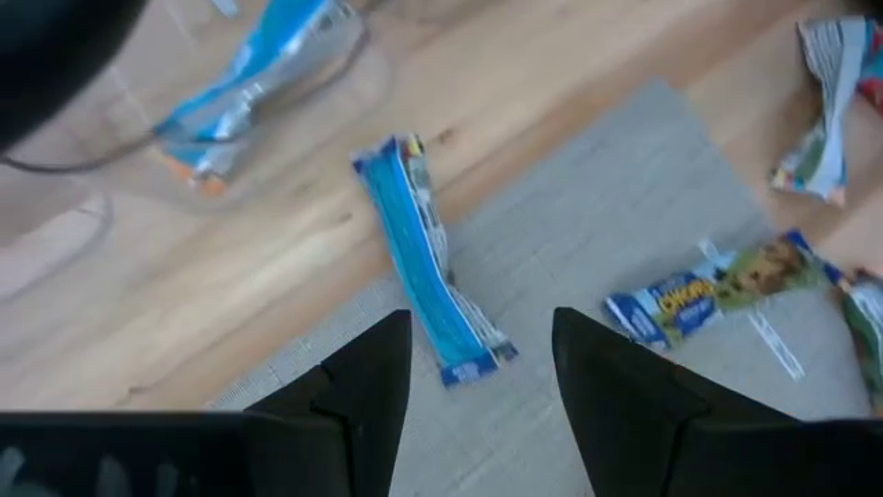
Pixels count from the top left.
For the fingertips to be even with the blue bar, the arm must advance 11.4 centimeters.
Relative to the end effector, the blue bar falls on the left.
